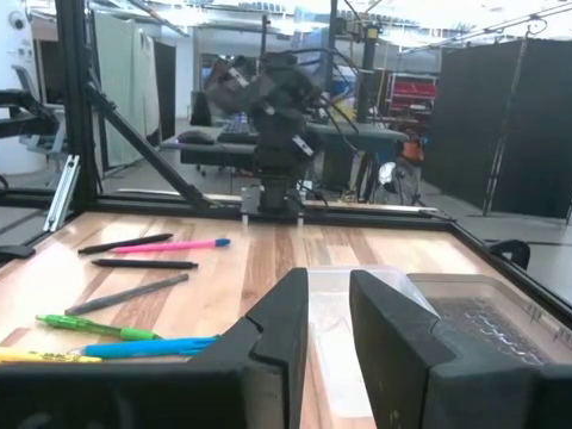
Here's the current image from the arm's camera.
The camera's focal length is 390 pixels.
Q: From the viewpoint of someone looking back toward the camera, is the green pen seen at (68, 322) right of the blue pen seen at (181, 346)?
A: yes
Q: From the viewpoint of someone looking back toward the camera, is the blue pen seen at (181, 346) left of the green pen seen at (68, 322)?
A: yes
